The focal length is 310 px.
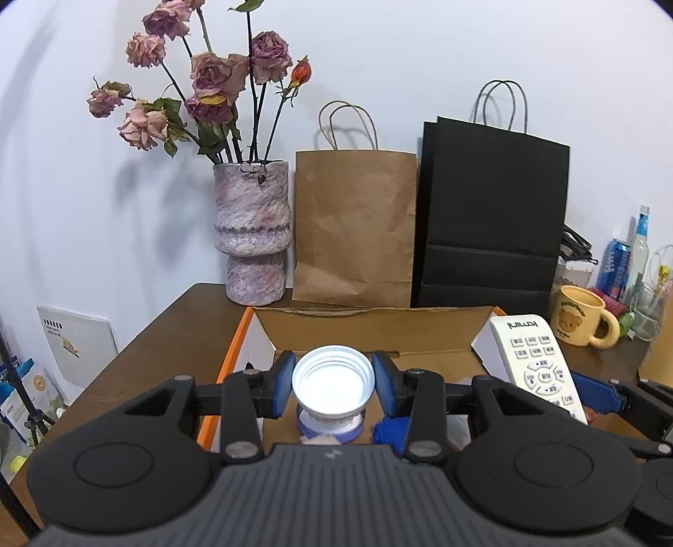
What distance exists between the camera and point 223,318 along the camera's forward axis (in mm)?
490

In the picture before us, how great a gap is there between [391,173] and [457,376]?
1.080 ft

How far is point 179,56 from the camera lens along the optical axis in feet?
1.541

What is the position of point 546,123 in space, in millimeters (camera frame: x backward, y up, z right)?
(-471, 319, 430)

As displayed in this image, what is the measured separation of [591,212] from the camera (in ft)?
1.723

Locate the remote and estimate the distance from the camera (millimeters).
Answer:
(536, 362), 159 millimeters

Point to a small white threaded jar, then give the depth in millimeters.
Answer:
[333, 389], 135 millimeters

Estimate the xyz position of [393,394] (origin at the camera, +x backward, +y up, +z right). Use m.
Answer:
(-0.103, -0.039, 0.020)

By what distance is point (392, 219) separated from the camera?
0.508 meters

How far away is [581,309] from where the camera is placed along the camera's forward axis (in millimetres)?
404

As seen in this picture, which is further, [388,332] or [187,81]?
[187,81]

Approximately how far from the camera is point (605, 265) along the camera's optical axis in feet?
1.814

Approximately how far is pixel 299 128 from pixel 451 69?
312 mm

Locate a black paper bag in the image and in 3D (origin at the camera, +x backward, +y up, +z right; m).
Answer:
(488, 219), at (-0.452, 0.098, 0.245)

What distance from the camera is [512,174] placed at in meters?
0.424

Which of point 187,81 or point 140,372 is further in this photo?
point 187,81

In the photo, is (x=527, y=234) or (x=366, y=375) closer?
(x=366, y=375)

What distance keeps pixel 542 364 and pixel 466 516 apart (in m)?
0.161

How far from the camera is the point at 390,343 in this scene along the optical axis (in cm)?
40.9

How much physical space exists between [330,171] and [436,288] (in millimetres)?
262

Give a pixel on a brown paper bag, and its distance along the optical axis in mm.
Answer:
(353, 227), 519 mm
